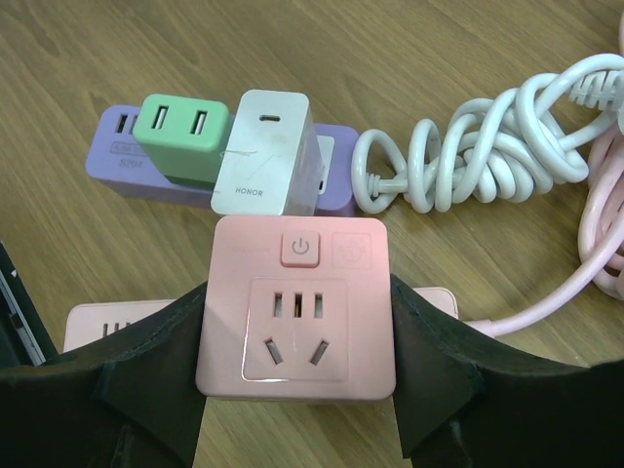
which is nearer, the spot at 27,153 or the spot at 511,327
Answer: the spot at 511,327
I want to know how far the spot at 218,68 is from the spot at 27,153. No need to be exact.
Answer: 15 cm
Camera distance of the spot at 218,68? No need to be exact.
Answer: 27 cm
